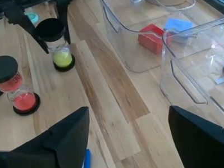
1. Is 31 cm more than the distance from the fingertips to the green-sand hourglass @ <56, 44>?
yes
